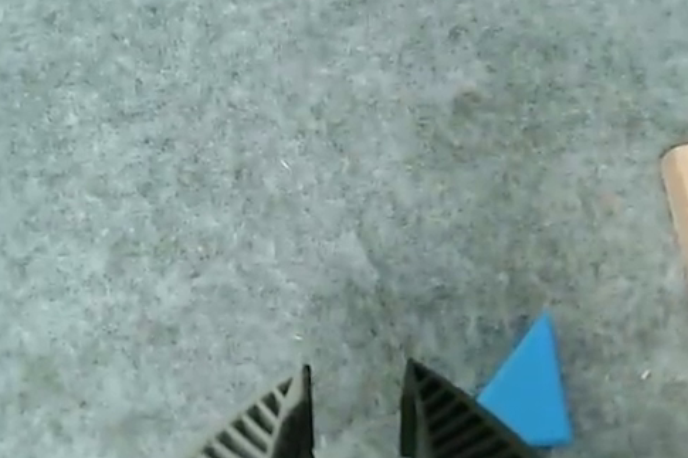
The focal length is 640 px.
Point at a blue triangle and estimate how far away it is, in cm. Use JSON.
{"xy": [524, 394], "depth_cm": 16.7}
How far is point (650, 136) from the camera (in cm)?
19.5
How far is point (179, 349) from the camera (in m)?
0.185
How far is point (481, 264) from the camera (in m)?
0.187
